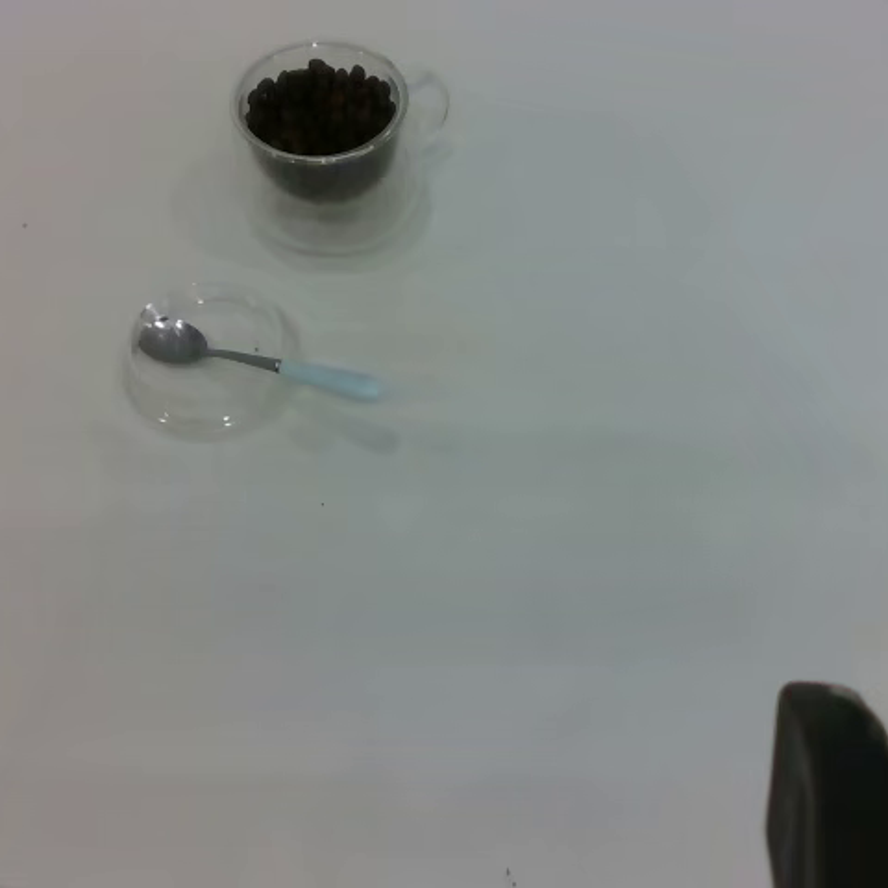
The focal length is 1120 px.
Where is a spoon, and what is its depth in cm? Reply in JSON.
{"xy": [169, 341], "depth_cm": 56.5}
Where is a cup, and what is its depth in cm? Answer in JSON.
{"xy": [337, 202], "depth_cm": 58.3}
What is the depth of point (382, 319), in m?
0.585
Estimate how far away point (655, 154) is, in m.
0.650
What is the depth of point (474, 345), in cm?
57.7
